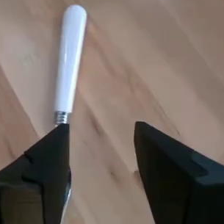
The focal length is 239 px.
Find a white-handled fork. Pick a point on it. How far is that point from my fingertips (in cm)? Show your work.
Where the fingertips would meet: at (103, 132), depth ~ 10.9 cm
White-handled fork: at (67, 62), depth ~ 18.4 cm
Forward = object depth - fingertip depth = 18.4 - 10.9 = 7.5 cm
Right of the fingertips ~ -2.0 cm
Down from the fingertips ~ -4.1 cm
Distance = sqrt(forward**2 + right**2 + down**2) = sqrt(7.5**2 + (-2.0)**2 + (-4.1)**2) = 8.8 cm
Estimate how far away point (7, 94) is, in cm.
19.0
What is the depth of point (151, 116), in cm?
17.6
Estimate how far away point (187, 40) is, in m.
0.183
